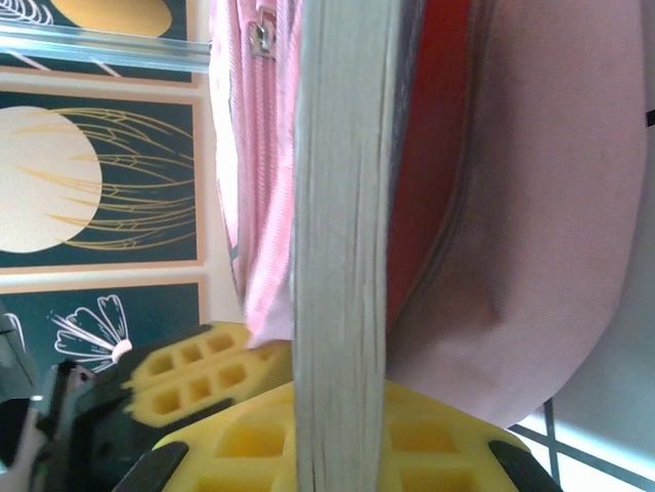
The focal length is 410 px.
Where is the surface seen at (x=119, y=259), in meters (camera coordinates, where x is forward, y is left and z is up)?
(0.725, 0.375, -0.017)

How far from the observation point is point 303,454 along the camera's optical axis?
6.0 cm

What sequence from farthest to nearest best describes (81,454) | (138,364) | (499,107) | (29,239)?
(29,239), (138,364), (81,454), (499,107)

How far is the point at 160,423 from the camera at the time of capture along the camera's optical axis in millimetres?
133

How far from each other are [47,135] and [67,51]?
0.505ft

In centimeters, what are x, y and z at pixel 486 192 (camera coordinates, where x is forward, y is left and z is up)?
(11.2, -4.4, 1.6)

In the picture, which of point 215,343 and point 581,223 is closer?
point 581,223

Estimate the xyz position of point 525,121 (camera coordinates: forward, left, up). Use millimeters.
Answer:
(105, -52, 34)

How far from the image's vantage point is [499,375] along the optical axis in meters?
0.115

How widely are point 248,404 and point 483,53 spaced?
101 mm

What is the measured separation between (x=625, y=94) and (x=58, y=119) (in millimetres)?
848

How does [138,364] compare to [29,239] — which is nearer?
[138,364]

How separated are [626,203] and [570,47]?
0.043 metres

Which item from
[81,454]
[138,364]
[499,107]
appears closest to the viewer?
[499,107]

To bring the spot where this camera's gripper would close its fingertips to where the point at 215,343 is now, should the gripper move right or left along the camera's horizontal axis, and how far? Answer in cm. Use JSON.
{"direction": "left", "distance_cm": 4.7}

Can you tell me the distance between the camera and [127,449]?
0.129 metres

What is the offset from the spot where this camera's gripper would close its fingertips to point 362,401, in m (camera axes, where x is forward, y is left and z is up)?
(-0.036, -0.003, 0.013)

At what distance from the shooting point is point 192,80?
2.600 feet

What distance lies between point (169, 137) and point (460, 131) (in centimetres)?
76.4

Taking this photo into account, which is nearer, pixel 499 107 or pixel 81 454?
pixel 499 107

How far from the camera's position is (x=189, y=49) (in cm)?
77.0

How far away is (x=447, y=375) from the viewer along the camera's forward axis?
115 millimetres

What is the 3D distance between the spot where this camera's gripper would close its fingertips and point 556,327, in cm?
6.7

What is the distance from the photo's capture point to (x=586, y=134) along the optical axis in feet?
0.338

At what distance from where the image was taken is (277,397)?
79 mm

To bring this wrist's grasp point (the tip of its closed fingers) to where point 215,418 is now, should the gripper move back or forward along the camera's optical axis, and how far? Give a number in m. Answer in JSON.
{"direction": "back", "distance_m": 0.022}

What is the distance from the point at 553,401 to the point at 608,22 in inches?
4.59
